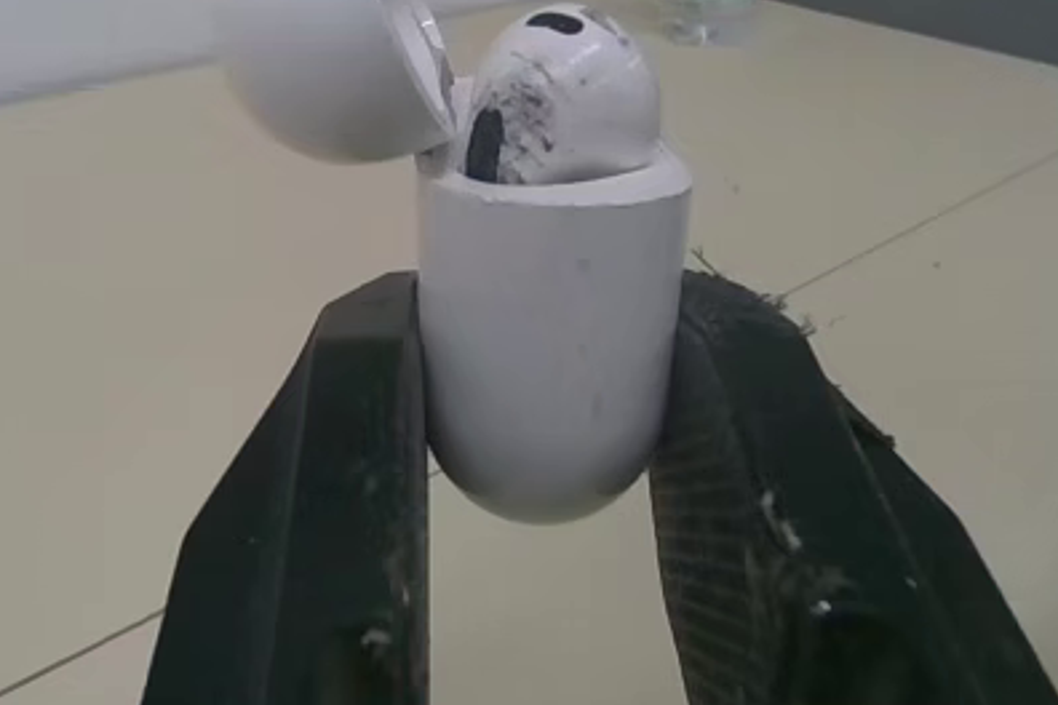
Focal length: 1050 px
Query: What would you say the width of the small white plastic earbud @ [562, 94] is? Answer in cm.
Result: The small white plastic earbud @ [562, 94] has a width of 1.4 centimetres.
